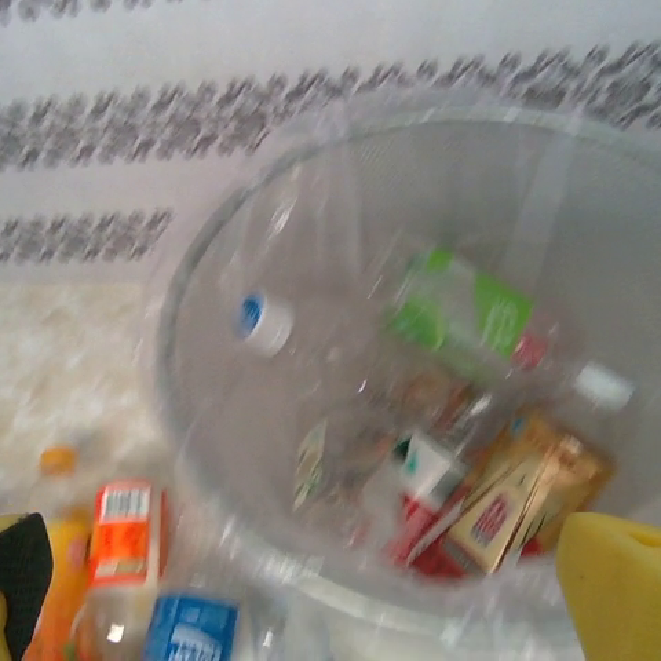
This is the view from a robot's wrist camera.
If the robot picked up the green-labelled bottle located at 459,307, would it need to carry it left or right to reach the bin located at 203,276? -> left
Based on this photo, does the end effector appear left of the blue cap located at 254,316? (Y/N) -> N
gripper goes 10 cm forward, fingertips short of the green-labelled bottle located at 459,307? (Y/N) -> Y
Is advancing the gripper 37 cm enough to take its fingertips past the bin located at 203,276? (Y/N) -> Y
